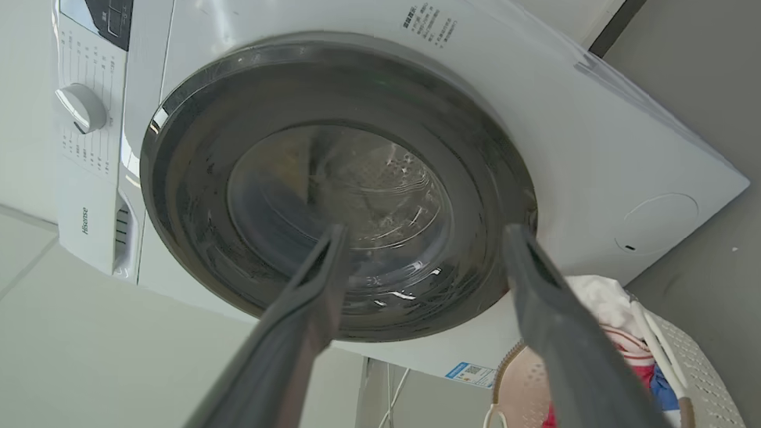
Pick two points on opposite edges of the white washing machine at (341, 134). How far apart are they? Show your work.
True span ≈ 81.6 cm
Endpoints: (59, 56), (690, 232)
Span in the image = √((690 − 59)² + (232 − 56)²) = 655 px
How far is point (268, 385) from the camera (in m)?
0.067
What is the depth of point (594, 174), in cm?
48.0
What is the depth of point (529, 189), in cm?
42.7
